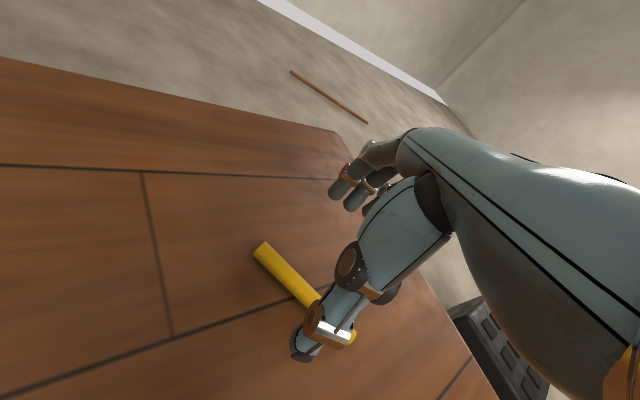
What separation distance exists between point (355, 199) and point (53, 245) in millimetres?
201

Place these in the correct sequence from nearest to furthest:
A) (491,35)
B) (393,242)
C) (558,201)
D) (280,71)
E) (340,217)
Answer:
(558,201) → (393,242) → (340,217) → (280,71) → (491,35)

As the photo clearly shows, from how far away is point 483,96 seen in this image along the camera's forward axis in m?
6.368

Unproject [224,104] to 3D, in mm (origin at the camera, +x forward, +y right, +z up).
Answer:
(1617, -563, 563)

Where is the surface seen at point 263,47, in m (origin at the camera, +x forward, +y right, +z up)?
(2.429, -0.501, 1.351)

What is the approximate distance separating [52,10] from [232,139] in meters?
1.734

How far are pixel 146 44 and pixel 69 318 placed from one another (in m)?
1.871

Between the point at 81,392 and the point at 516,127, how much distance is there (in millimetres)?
7445

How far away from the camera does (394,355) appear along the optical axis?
23.7cm

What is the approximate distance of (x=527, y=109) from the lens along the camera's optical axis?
18.983 feet

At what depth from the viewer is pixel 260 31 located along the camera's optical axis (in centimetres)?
260.8

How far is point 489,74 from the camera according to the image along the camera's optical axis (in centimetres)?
627.1

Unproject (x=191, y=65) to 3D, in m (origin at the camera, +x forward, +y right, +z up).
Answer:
(1.654, -0.775, 0.811)

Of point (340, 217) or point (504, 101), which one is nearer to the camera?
point (340, 217)

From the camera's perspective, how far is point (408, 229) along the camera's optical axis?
0.337ft

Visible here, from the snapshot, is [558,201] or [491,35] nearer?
[558,201]

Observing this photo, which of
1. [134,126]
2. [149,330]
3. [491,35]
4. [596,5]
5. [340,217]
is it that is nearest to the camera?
[149,330]

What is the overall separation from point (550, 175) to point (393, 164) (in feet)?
0.366

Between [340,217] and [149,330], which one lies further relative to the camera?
[340,217]

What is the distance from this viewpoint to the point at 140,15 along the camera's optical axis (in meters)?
1.651

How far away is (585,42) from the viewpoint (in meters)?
5.140

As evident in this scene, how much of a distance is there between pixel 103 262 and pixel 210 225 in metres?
0.068

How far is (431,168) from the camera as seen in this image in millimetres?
106
